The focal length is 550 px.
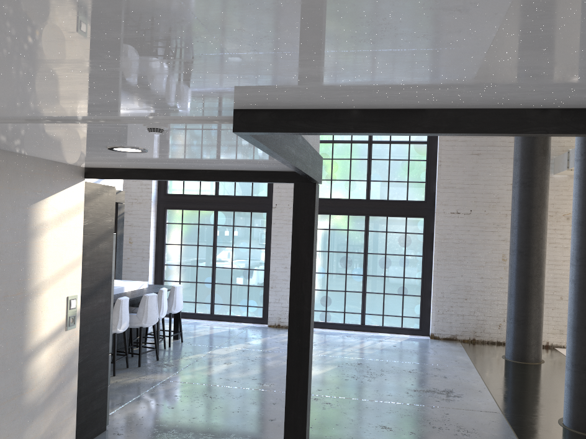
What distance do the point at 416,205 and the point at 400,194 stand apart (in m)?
0.37

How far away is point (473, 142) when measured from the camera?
9.87 meters

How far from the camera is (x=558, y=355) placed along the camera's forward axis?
29.2 feet

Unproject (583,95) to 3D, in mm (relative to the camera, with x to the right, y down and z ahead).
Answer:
(850, -363, 1622)

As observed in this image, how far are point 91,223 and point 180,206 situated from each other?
6.62 metres

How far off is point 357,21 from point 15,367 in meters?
3.40

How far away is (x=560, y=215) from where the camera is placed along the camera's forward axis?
957 centimetres

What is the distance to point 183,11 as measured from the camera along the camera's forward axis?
43.9 inches

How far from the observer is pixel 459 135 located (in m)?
1.88

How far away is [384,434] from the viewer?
16.6ft

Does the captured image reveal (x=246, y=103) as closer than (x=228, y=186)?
Yes

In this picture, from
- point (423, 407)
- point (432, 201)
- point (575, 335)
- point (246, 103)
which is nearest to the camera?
point (246, 103)

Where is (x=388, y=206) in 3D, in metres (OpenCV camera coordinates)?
(1.80, -0.25, 10.37)

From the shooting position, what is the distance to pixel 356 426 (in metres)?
5.22

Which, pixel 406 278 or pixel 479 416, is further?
pixel 406 278

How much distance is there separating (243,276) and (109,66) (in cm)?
954

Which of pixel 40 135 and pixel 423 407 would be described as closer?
pixel 40 135

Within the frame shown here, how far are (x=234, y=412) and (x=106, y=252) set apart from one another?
2083 millimetres

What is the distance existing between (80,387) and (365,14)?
4.23 metres

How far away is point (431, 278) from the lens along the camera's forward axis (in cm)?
1019

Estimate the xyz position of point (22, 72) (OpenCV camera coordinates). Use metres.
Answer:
(-0.79, -0.43, 1.61)

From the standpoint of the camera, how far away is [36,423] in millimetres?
3784

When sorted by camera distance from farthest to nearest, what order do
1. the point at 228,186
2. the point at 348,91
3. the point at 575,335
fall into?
the point at 228,186 → the point at 575,335 → the point at 348,91
